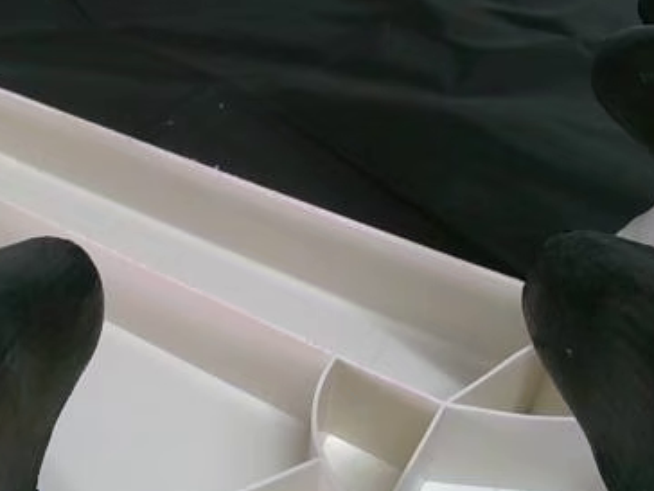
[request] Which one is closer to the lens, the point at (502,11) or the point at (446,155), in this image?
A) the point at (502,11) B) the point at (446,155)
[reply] B
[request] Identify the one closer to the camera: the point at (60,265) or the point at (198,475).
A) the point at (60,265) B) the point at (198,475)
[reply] A
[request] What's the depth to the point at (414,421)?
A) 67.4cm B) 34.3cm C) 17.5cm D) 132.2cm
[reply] C
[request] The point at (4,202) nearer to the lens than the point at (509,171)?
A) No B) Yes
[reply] B
